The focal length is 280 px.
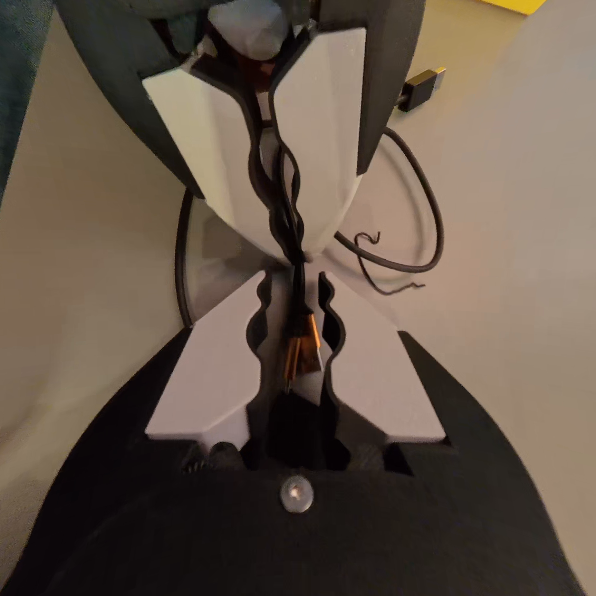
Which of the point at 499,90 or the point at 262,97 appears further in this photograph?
the point at 499,90

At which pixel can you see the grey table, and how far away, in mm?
[501,294], 182 mm

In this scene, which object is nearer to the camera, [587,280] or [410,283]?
[410,283]

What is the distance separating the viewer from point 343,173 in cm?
10.2

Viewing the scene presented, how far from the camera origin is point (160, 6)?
67 mm

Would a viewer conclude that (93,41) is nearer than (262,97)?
Yes

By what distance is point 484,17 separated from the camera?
0.22 metres

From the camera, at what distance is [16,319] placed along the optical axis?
0.13 m

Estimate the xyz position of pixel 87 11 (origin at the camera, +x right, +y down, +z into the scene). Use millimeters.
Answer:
(-53, -72, 71)

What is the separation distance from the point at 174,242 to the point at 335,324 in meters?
0.10

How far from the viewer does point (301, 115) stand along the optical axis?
88mm

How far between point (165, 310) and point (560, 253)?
260mm

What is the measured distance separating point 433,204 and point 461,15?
0.17 m

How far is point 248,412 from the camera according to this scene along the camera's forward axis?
0.225 feet

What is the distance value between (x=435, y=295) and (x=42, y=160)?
0.751 feet

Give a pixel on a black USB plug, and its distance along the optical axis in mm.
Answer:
(423,85), 177 mm

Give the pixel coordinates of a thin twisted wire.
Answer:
(366, 274)

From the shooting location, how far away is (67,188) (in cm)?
14.3

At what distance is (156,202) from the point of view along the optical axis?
5.92 inches

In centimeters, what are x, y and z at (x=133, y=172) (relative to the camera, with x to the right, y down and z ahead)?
(-8.9, -6.7, 15.1)
